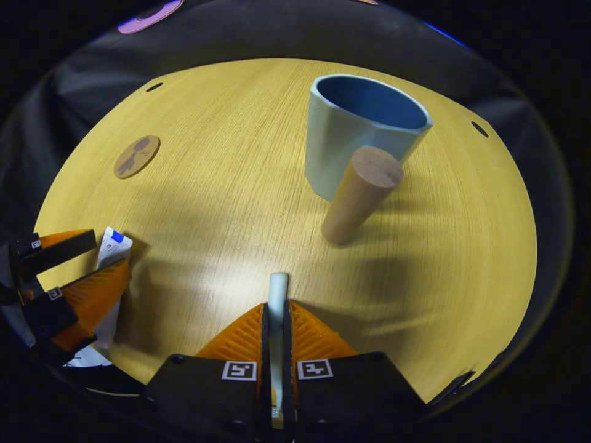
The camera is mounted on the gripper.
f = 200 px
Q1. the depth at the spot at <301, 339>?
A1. Somewhere near 8.9cm.

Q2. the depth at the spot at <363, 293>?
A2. Somewhere near 14.6cm.

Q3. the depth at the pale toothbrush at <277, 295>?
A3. Somewhere near 13.6cm.

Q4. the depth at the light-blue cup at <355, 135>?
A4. Somewhere near 8.9cm.

